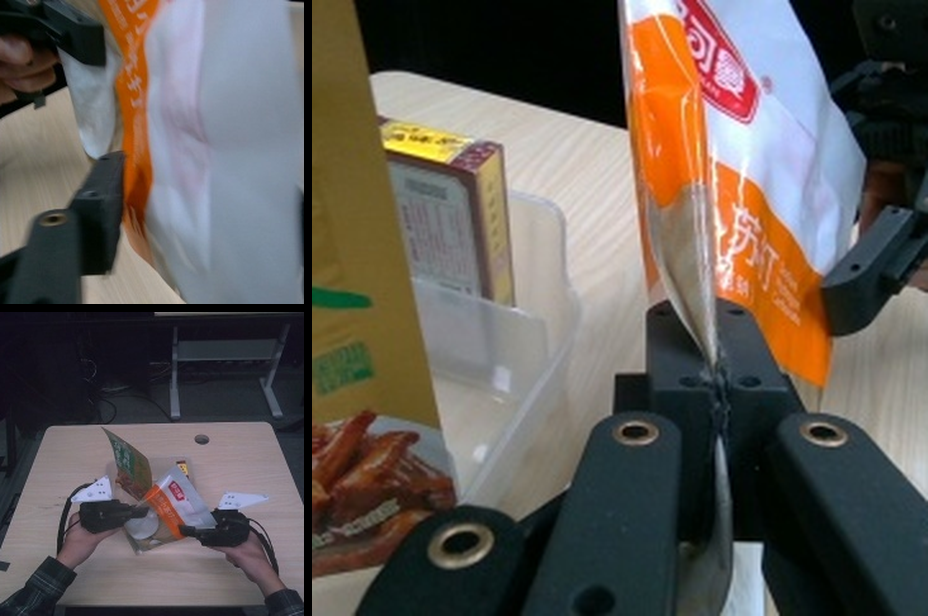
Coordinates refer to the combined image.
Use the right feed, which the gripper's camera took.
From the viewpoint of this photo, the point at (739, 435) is 8 cm away.
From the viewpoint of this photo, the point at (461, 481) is 24 cm away.
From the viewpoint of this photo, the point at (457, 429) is 26 cm away.
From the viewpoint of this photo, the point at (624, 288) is 36 cm away.
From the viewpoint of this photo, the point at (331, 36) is 11 cm away.
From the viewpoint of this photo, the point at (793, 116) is 17 cm away.
